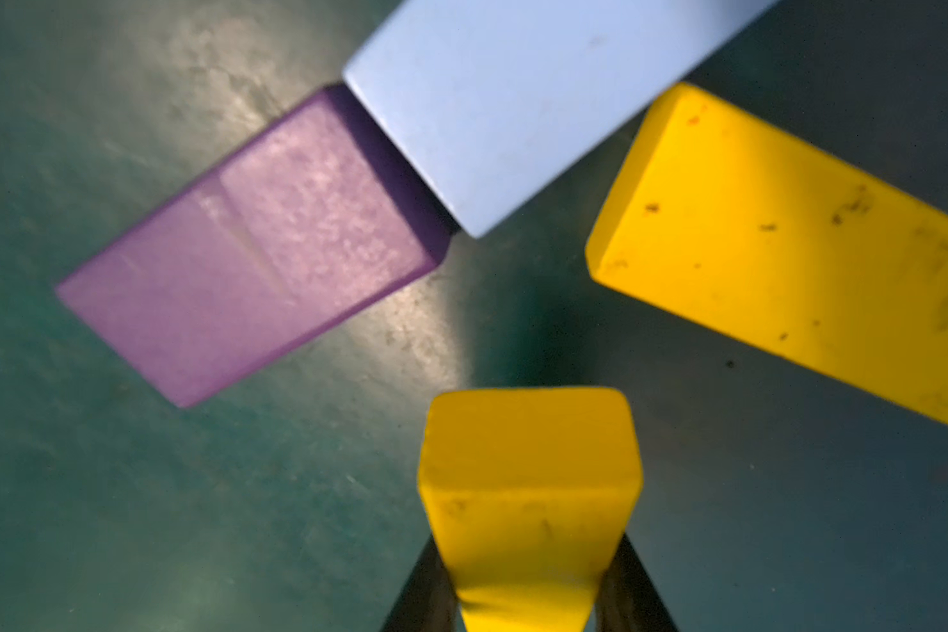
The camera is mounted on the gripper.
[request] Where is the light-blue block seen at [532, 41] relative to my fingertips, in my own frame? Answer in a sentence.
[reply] Head 0.1 cm right, 9.3 cm up and 0.3 cm forward.
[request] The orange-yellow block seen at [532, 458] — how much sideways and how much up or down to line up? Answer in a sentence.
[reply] That's 0.2 cm right and 3.9 cm up.
